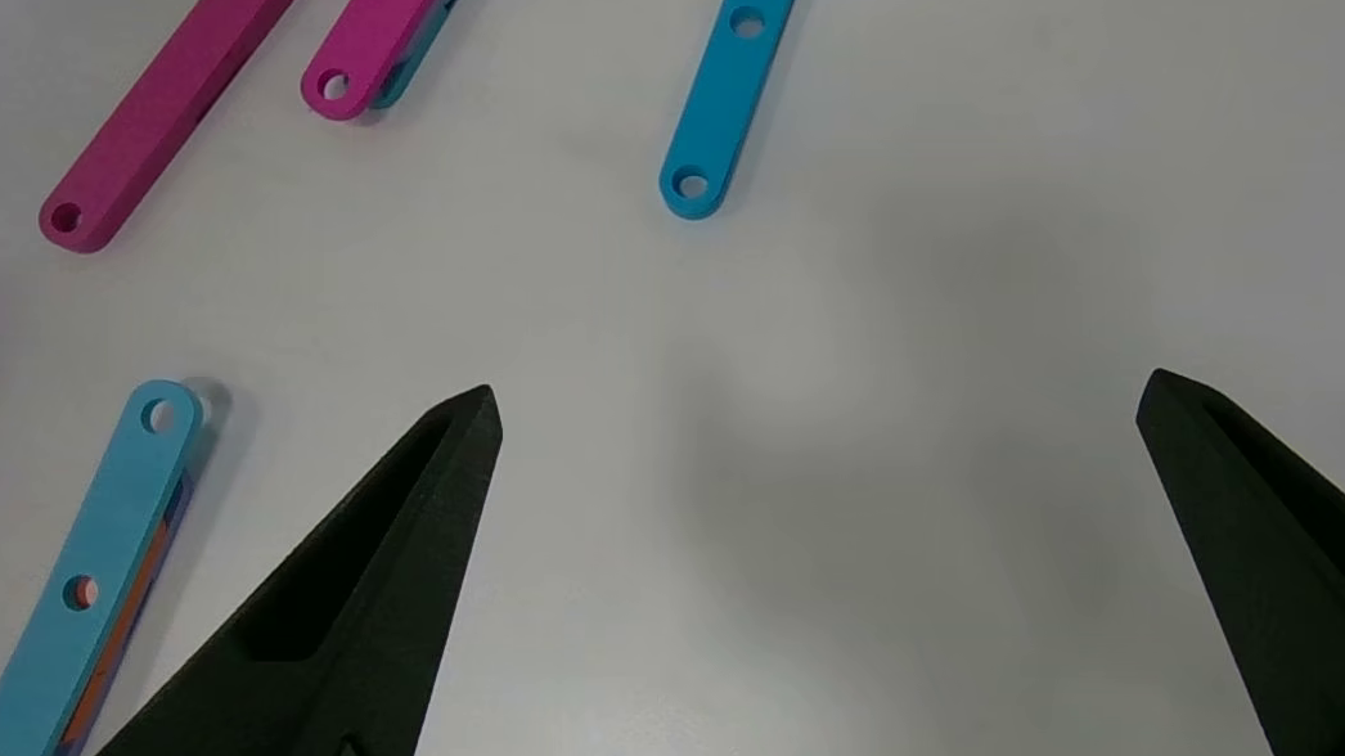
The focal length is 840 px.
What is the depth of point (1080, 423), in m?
0.220
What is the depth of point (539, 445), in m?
0.227
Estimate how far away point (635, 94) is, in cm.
24.0
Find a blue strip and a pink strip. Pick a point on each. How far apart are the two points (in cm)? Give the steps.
Blue strip: pixel (701, 162), depth ≈ 22.8 cm
Pink strip: pixel (140, 136), depth ≈ 23.9 cm
Gap in the image plane ≈ 16.3 cm
Depth gap = 23.9 − 22.8 = 1.1 cm
Straight-line distance = √(gap in the image plane² + depth gap²) = √(16.3² + 1.1²) = 16.3 cm
